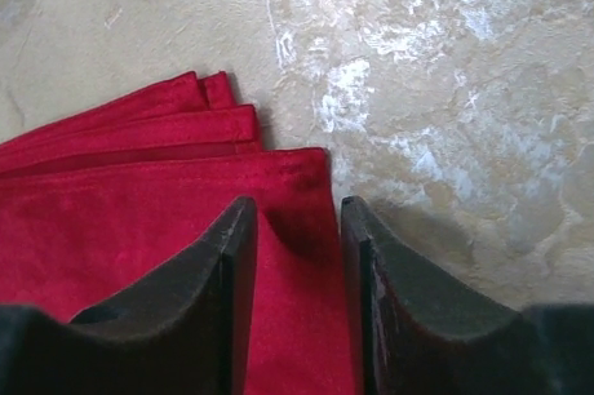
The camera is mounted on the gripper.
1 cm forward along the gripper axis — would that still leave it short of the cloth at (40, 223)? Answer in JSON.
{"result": true}

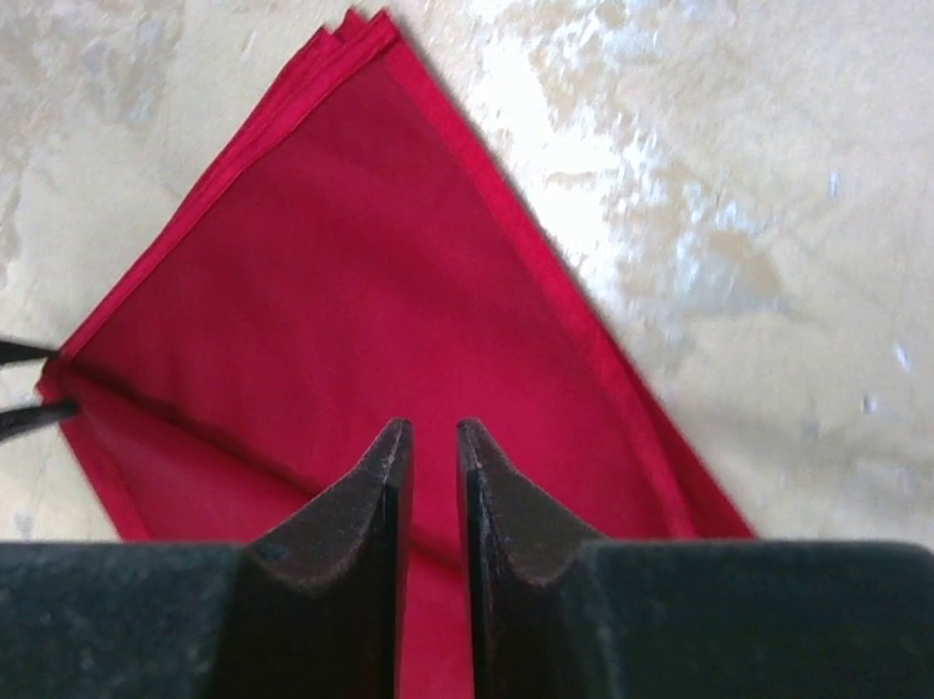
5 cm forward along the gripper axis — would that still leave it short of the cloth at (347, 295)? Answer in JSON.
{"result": true}

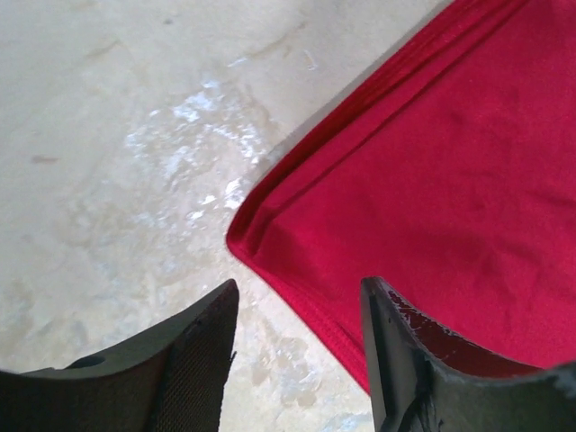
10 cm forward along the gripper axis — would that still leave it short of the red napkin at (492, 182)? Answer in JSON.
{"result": false}

